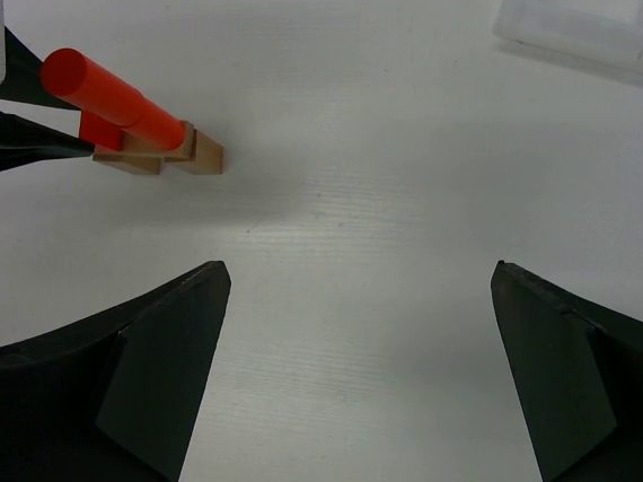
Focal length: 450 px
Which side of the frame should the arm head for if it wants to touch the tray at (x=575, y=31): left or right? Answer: right
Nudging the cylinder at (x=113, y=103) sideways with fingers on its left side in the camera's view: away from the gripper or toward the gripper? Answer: toward the gripper
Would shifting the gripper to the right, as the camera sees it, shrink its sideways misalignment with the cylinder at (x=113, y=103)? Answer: no
